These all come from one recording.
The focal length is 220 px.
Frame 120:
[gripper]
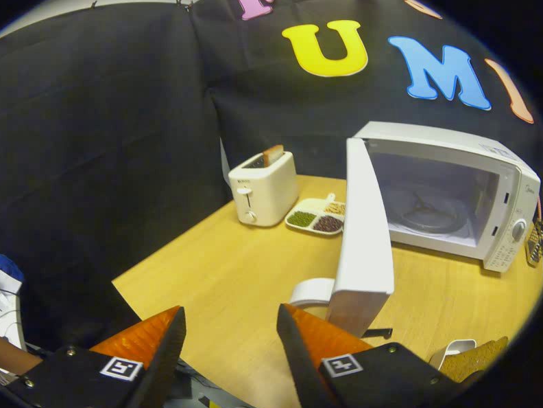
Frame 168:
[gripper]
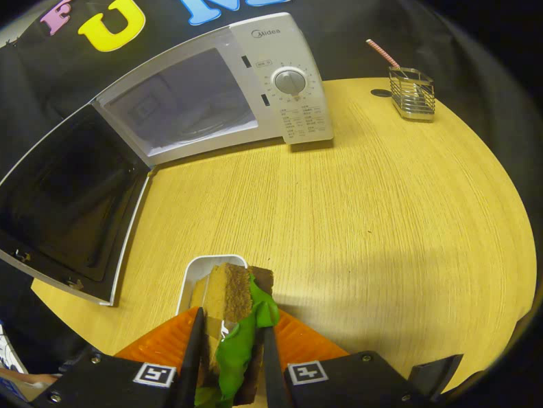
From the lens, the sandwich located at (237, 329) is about 0.093 m away.
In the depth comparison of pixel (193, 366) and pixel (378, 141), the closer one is pixel (193, 366).
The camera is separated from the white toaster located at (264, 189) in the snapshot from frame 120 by 0.522 m.
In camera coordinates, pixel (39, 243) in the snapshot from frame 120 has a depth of 0.409 m.
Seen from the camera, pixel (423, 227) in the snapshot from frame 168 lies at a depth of 0.209 m.
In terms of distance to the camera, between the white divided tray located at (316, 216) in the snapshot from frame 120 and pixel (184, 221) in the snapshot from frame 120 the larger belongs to pixel (184, 221) in the snapshot from frame 120.
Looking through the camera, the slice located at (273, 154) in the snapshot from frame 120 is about 0.585 m away.
